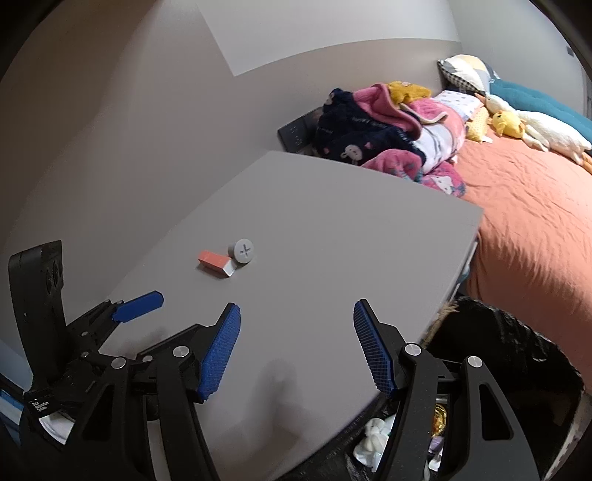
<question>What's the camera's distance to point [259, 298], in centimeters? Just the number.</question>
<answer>26</answer>
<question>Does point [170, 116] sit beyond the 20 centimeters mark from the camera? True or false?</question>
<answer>True</answer>
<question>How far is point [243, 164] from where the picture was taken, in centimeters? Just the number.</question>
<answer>51</answer>
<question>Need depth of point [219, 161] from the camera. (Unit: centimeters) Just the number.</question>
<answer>47</answer>
